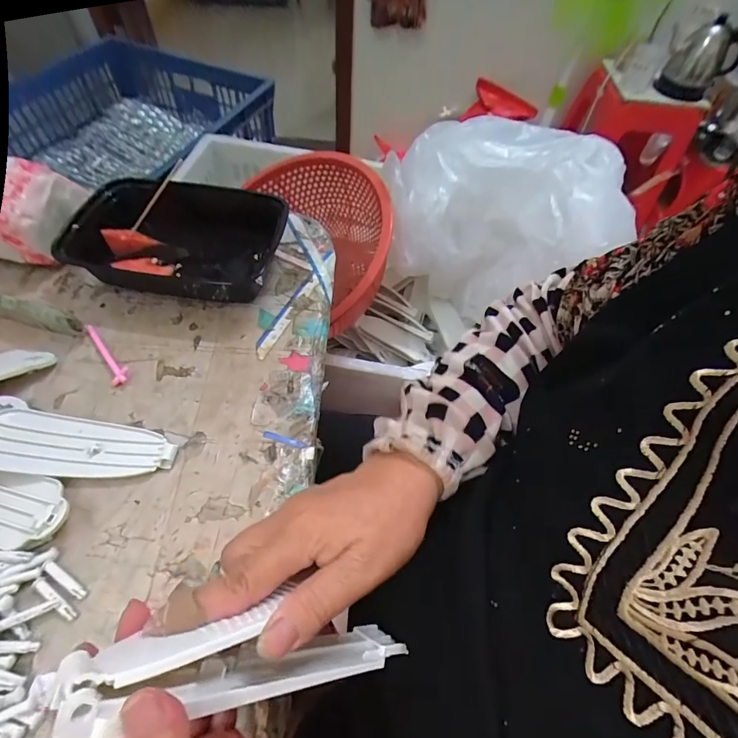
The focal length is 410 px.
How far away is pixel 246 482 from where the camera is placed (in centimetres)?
33.7

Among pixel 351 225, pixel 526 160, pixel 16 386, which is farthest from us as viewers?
pixel 351 225

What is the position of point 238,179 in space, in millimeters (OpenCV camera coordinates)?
(-369, -536, 1155)

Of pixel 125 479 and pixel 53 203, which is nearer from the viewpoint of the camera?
pixel 125 479

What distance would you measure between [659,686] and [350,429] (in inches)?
15.35

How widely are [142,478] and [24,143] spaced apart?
1.613 metres

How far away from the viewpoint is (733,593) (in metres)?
0.125

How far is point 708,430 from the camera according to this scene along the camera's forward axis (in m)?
0.147

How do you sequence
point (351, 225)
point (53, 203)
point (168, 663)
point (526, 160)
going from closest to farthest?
1. point (168, 663)
2. point (53, 203)
3. point (526, 160)
4. point (351, 225)

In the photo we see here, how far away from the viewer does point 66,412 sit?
364 millimetres

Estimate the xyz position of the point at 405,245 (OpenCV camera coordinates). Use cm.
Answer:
(6.0, -20.3, 67.2)

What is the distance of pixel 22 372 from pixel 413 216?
1.808 feet

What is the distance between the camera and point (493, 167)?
0.628 meters

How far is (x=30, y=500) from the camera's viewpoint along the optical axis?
1.029 ft

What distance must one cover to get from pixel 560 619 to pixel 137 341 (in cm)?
41.4

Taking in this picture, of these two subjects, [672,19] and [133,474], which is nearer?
[133,474]

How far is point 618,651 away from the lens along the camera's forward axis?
149 millimetres

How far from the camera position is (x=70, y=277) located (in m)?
0.451

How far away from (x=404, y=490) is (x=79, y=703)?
0.538ft

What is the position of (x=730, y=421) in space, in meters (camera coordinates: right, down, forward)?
(0.124, 0.018, 0.141)

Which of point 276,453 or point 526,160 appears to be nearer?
point 276,453

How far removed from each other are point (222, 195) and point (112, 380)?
24.7 centimetres

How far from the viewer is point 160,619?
0.187 metres
